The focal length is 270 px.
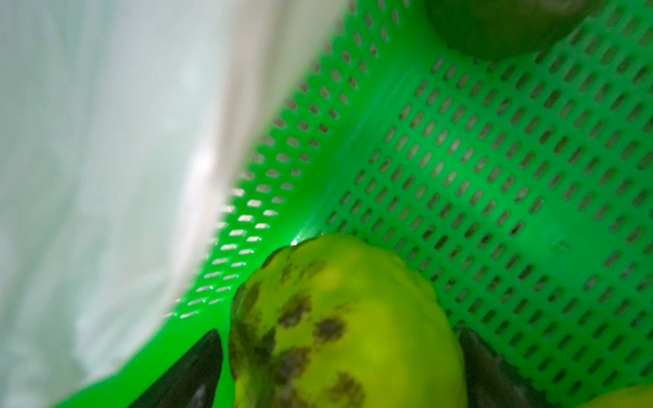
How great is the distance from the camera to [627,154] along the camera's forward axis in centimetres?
9.4

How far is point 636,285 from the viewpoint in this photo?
0.095 m

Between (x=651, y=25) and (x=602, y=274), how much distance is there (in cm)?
9.0

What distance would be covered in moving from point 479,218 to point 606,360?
67mm

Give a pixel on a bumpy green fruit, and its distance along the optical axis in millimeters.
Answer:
(348, 317), 69 millimeters

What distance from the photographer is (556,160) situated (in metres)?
0.101

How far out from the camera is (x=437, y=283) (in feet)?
0.379

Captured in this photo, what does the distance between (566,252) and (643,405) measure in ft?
0.168

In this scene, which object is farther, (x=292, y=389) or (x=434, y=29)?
(x=434, y=29)

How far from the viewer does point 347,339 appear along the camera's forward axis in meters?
0.066

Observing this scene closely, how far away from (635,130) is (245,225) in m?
0.157

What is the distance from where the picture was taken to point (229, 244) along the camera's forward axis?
0.117 metres

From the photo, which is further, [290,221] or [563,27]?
[290,221]

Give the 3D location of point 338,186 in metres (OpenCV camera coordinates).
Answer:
(0.006, -0.008, 0.126)

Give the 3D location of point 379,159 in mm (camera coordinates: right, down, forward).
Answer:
(25, -19, 120)

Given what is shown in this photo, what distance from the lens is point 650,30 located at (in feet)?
0.297

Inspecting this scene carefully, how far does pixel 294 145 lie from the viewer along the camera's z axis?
10.8 centimetres

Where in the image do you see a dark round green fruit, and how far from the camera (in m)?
[511,2], 0.075 m
